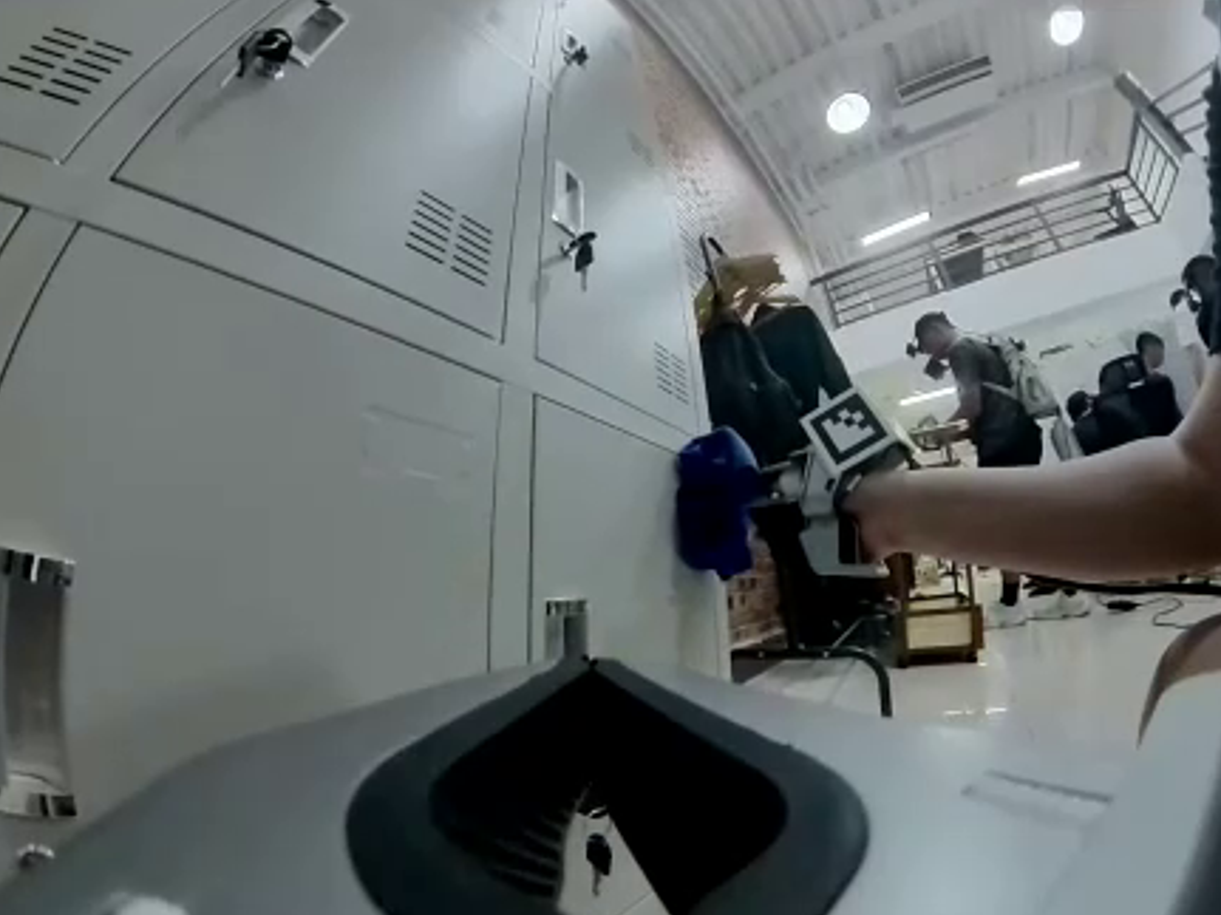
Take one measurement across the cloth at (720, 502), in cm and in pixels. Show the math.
True size ≈ 14.8 cm
Endpoints: (720, 429), (720, 576)
Apparent size = 576 − 429 = 147 px
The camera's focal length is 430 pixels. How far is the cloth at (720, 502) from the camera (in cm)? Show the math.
Depth = focal length × true size ÷ apparent size = 430 × 14.8 ÷ 147 = 43.3 cm
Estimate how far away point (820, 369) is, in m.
1.452
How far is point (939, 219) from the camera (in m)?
3.490
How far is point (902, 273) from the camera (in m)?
3.864
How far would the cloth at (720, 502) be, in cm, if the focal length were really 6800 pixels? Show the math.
Depth = focal length × true size ÷ apparent size = 6800 × 14.8 ÷ 147 = 684.6 cm
